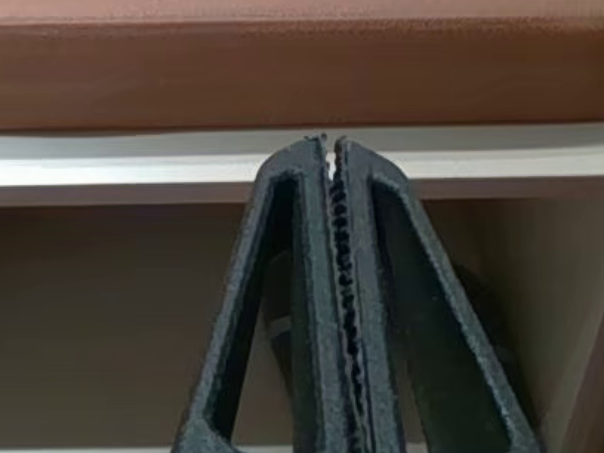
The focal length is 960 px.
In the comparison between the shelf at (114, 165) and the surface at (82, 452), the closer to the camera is the shelf at (114, 165).
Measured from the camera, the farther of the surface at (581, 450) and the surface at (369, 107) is the surface at (581, 450).
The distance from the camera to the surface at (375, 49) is 62.6 centimeters.
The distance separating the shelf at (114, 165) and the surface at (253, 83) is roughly 10.8 centimeters.
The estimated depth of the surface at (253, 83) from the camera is 63.5 centimeters.
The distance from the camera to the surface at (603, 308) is 72.1 centimeters.
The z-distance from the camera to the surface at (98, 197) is 62.1 centimeters.
